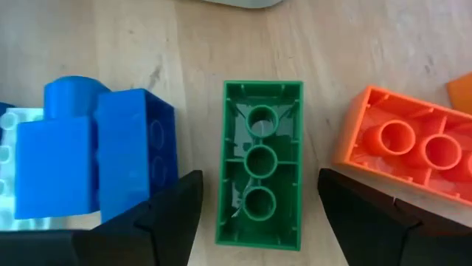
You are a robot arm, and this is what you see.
sideways alignment to the blue brick near (56, 187): Left 3.1 inches
distance, fingertips to the green brick near (259, 196): 0.6 inches
